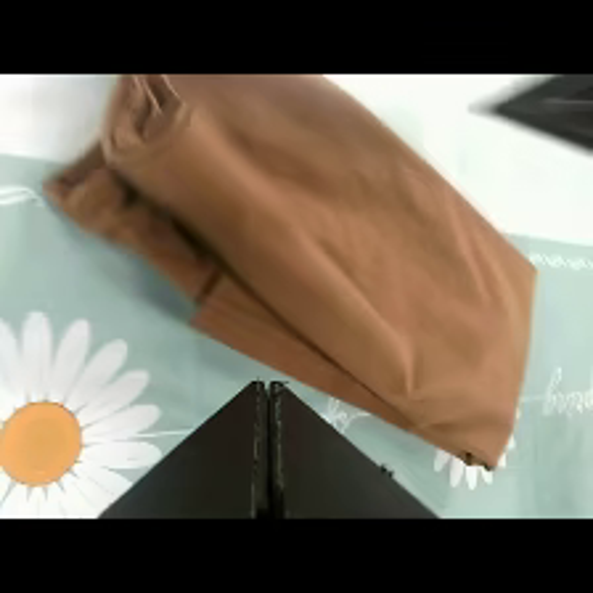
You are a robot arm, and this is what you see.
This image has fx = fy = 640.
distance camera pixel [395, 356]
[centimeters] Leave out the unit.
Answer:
36.5
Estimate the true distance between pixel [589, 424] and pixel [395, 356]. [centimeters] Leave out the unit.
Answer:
28.8
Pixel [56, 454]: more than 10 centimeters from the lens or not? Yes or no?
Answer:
yes
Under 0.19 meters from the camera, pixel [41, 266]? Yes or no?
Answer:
no
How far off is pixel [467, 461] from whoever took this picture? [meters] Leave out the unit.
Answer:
0.425
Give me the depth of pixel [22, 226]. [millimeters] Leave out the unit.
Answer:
289
